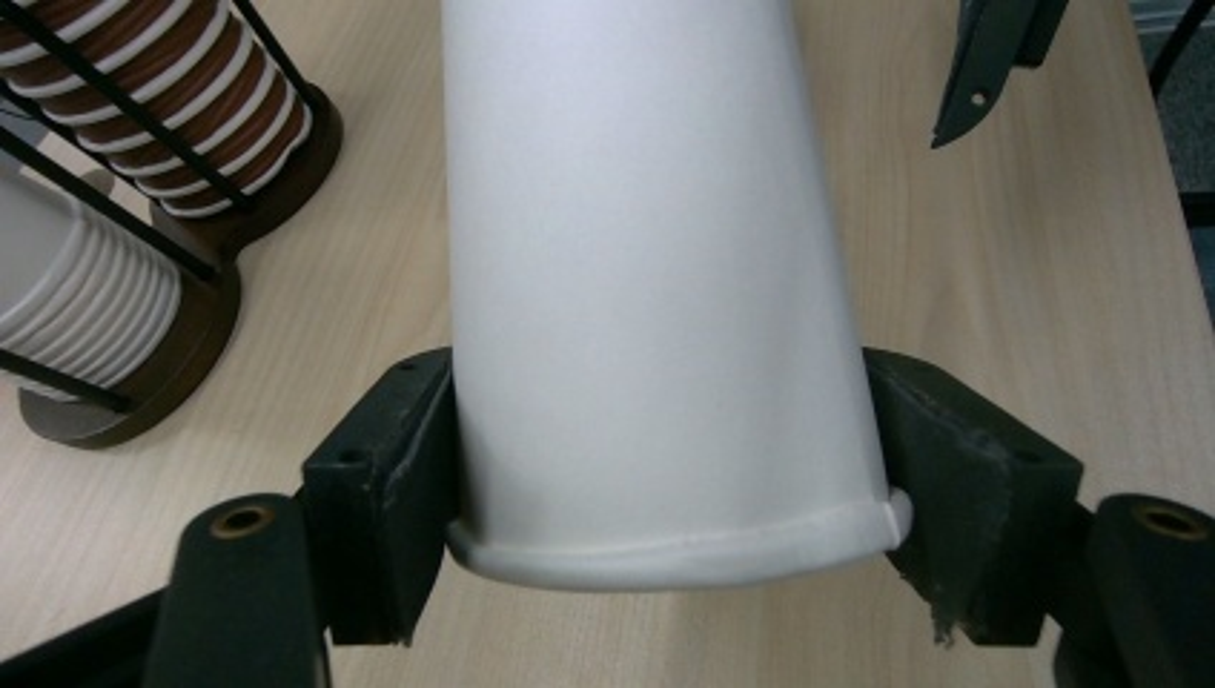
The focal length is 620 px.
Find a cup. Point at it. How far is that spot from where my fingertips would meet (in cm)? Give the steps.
Where the fingertips would meet: at (660, 385), depth ~ 11.4 cm
Cup: at (646, 288), depth ~ 6.8 cm
Forward = object depth - fingertip depth = 6.8 - 11.4 = -4.6 cm
Right of the fingertips ~ -0.5 cm
Down from the fingertips ~ -1.4 cm
Straight-line distance = sqrt(forward**2 + right**2 + down**2) = sqrt((-4.6)**2 + (-0.5)**2 + (-1.4)**2) = 4.8 cm
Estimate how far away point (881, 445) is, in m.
0.075
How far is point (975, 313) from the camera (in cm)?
18.5
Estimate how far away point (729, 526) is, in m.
0.064
